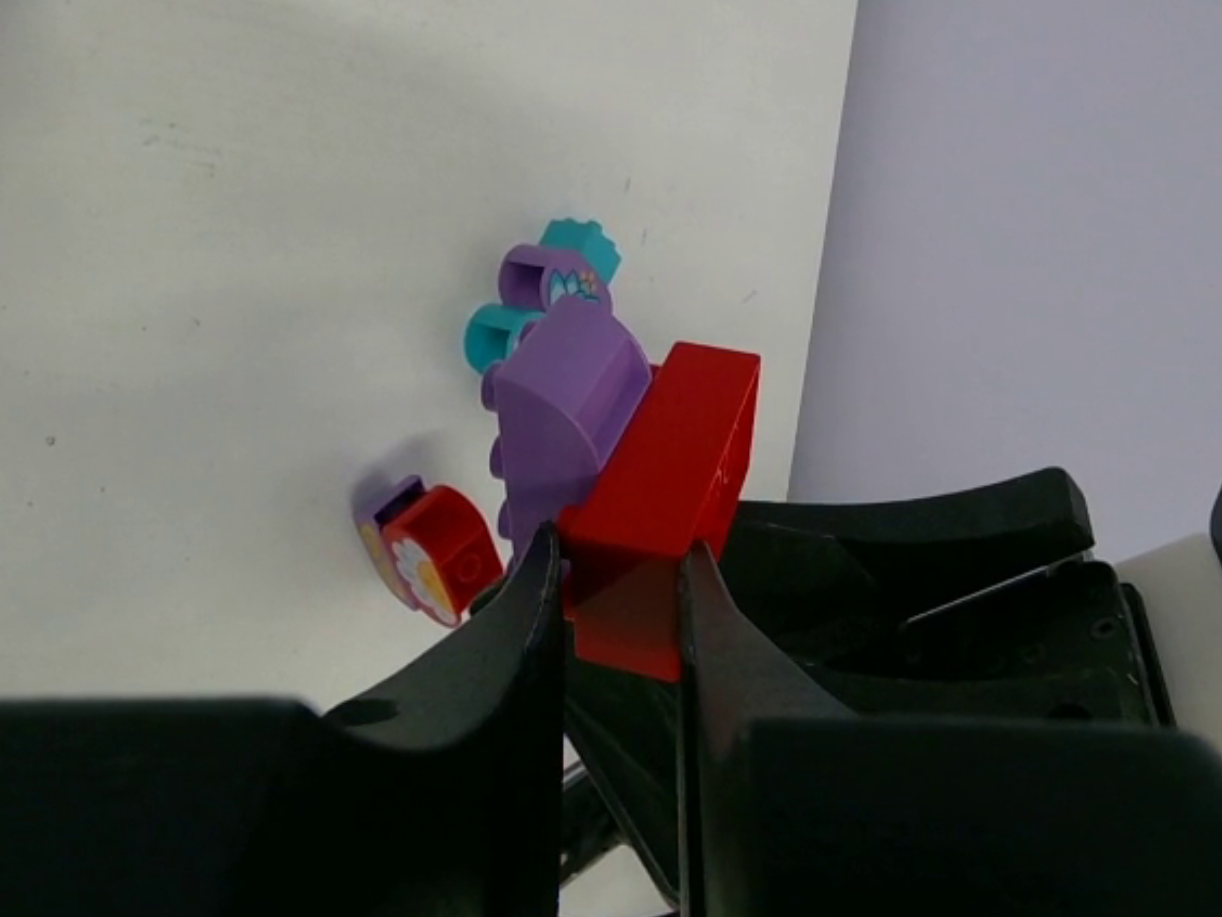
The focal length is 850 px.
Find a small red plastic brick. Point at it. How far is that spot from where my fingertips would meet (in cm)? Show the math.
Where the fingertips would meet: at (630, 546), depth ≈ 14.9 cm
Small red plastic brick: at (664, 495), depth ≈ 14.4 cm
Forward = object depth - fingertip depth = 14.4 - 14.9 = -0.5 cm
Right of the fingertips ≈ 0.6 cm
Down from the fingertips ≈ -0.9 cm
Total distance = √(forward² + right² + down²) = √((-0.5)² + 0.6² + (-0.9)²) = 1.2 cm
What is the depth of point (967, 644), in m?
0.18
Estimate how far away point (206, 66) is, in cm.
30.3
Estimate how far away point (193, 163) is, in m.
0.31
